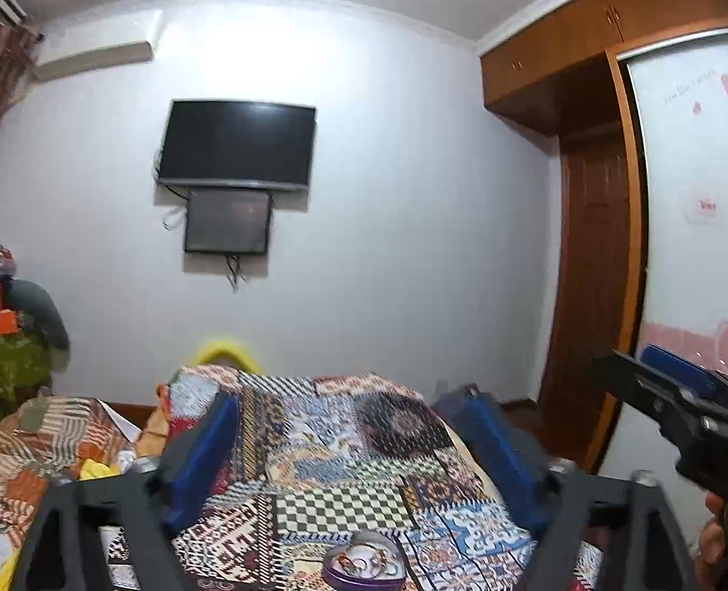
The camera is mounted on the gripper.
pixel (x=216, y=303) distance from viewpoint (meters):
1.47
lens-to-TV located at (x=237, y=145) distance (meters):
1.34
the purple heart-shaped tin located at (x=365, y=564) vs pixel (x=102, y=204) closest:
purple heart-shaped tin located at (x=365, y=564)
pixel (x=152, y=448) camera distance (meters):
0.60
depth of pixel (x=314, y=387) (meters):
0.99
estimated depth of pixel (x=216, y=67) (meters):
1.30
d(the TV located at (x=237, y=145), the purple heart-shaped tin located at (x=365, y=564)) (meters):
1.56
